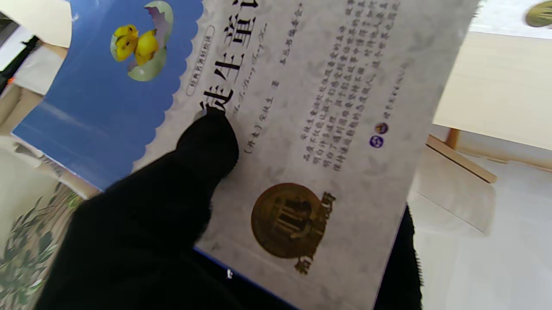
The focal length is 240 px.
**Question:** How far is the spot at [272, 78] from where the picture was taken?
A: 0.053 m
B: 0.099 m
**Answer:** B: 0.099 m

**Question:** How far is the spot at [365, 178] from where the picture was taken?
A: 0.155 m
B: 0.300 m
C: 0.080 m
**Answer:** C: 0.080 m

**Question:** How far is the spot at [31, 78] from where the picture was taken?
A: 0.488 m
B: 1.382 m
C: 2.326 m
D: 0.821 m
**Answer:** D: 0.821 m

